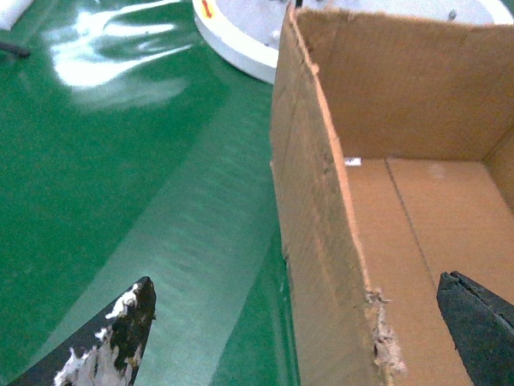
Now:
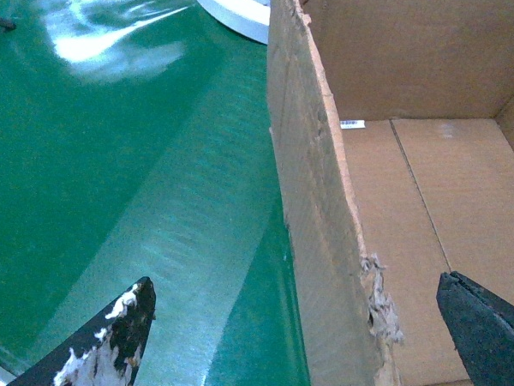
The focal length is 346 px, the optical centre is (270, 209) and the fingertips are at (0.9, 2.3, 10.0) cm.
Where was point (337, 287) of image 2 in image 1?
[339, 319]
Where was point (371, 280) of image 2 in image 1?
[375, 313]
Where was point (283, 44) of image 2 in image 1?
[289, 87]
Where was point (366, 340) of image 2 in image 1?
[369, 371]
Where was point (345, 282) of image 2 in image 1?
[349, 314]
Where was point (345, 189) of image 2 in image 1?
[351, 226]
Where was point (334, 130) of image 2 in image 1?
[340, 171]
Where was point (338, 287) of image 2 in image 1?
[341, 319]
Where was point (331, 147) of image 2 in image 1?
[337, 187]
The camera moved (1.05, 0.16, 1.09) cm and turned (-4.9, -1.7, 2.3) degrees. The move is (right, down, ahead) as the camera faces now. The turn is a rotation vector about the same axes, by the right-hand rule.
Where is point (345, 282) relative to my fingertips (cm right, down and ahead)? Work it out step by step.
Same point in image 1: (349, 314)
Lens distortion: small
With the camera's turn undone = (349, 314) rotated by (4.9, 1.7, -2.3) degrees = (362, 280)
Shift in x = 362 − 345 = 17 px
Pixels from centre = 362 − 270 = 92 px
Depth = (focal length × move right − pixels from centre × move ahead) ÷ shift = (346 × 1.05 − 92 × 1.09) ÷ 17 = (363.3 − 100.28) ÷ 17 = 263.02 ÷ 17 = 15.5 cm
Right of the camera = (x − centre x) × depth ÷ focal length = (345 − 270) × 15.5 ÷ 346 = 3.4 cm
Down from the camera = (y − centre y) × depth ÷ focal length = (282 − 209) × 15.5 ÷ 346 = 3.3 cm
From the fingertips = (right, down, depth) − fingertips = (3.4, 3.3, 15.5) − (0.9, 2.3, 10.0) = (2.5, 1.0, 5.5) cm
If I closed now, would that point be between the fingertips? no
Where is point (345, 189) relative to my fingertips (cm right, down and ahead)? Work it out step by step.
Same point in image 1: (351, 226)
Lens distortion: small
With the camera's turn undone = (351, 226) rotated by (4.9, 1.7, -2.3) degrees = (362, 193)
Shift in x = 362 − 345 = 17 px
Pixels from centre = 362 − 270 = 92 px
Depth = (focal length × move right − pixels from centre × move ahead) ÷ shift = (346 × 1.05 − 92 × 1.09) ÷ 17 = (363.3 − 100.28) ÷ 17 = 263.02 ÷ 17 = 15.5 cm
Right of the camera = (x − centre x) × depth ÷ focal length = (345 − 270) × 15.5 ÷ 346 = 3.4 cm
Down from the camera = (y − centre y) × depth ÷ focal length = (189 − 209) × 15.5 ÷ 346 = -0.9 cm
From the fingertips = (right, down, depth) − fingertips = (3.4, -0.9, 15.5) − (0.9, 2.3, 10.0) = (2.5, -3.2, 5.5) cm
If I closed now, would that point be between the fingertips? no
